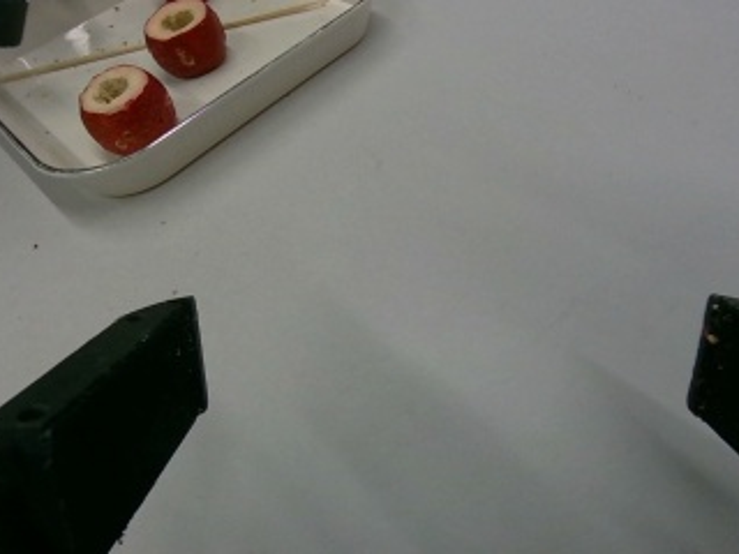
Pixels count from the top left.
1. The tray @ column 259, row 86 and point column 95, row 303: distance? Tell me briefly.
About 9.0 centimetres.
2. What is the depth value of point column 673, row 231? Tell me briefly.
Approximately 13.2 centimetres.
